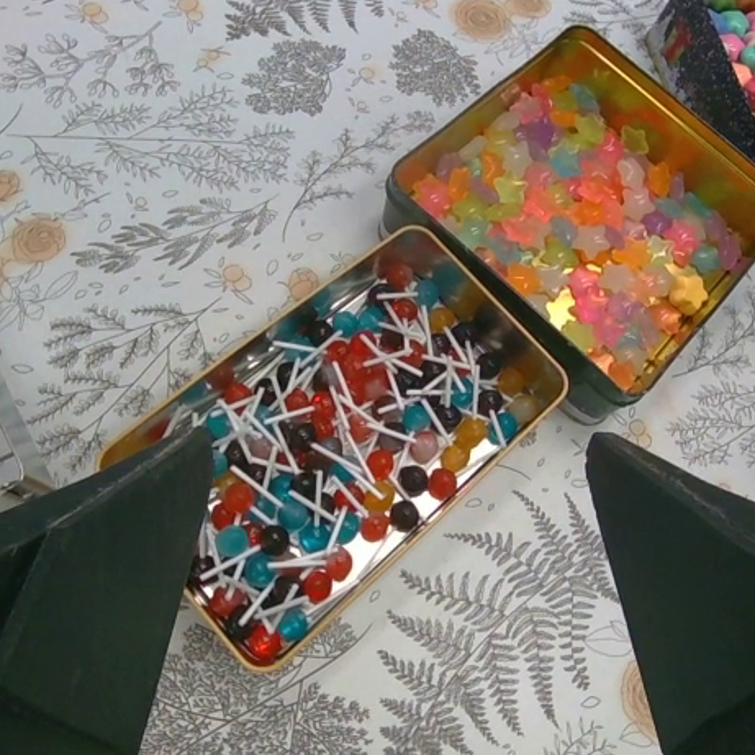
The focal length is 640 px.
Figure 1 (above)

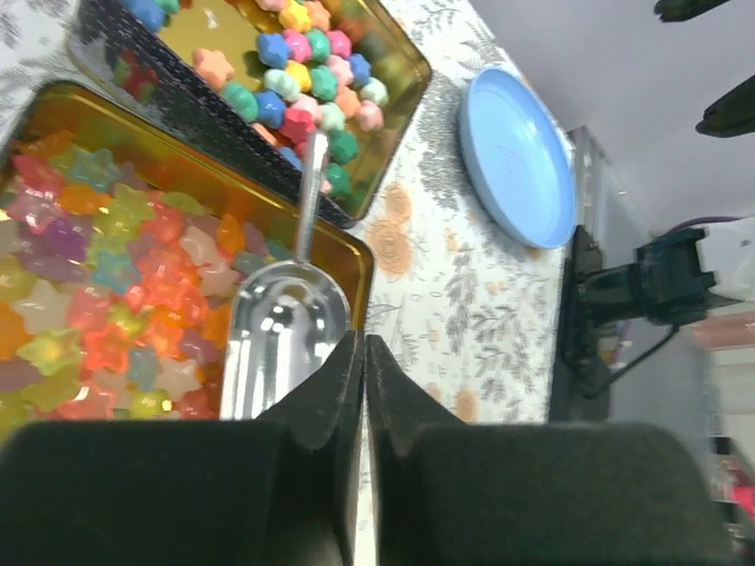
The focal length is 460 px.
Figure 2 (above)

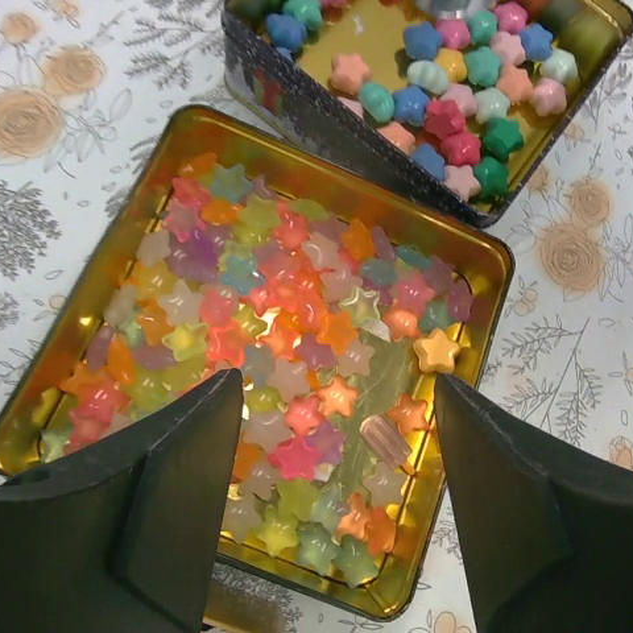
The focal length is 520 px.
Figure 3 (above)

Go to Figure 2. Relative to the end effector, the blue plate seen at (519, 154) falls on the right.
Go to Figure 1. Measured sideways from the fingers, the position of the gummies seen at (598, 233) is 11 cm to the right.
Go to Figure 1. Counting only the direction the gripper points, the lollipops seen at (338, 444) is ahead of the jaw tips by 9 cm.
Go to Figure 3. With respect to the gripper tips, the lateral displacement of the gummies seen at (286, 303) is 3 cm to the left.
